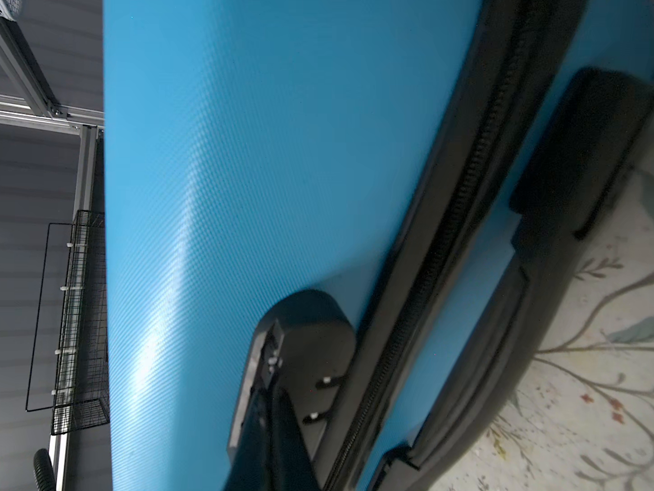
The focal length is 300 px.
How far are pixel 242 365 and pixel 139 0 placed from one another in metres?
0.095

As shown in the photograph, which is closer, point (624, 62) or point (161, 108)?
point (161, 108)

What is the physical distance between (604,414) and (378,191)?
159 mm

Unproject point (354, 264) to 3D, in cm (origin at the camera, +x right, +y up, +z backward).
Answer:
(0.7, -0.5, -9.1)

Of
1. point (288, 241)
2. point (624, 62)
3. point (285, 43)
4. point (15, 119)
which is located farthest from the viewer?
point (15, 119)

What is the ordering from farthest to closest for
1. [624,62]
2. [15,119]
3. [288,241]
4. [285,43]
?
[15,119] > [624,62] > [288,241] > [285,43]

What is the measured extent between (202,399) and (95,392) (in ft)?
2.378

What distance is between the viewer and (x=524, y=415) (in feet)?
0.625

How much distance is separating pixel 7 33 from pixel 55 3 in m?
0.112

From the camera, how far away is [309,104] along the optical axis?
0.213 ft

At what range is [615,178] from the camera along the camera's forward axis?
0.108 m

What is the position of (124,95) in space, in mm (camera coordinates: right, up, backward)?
(-59, 41, -78)

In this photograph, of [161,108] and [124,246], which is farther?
[124,246]

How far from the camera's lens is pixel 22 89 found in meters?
0.485

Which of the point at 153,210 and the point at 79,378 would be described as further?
the point at 79,378

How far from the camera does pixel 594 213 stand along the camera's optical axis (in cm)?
11.2

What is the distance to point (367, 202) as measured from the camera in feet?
0.274

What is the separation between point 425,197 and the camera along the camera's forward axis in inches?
3.51

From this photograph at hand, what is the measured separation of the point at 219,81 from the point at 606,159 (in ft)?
0.363

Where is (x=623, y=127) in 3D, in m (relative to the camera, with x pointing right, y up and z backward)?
(0.081, 0.031, -0.099)

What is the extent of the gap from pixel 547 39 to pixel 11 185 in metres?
0.882

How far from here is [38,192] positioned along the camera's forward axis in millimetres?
574

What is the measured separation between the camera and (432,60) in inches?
2.84
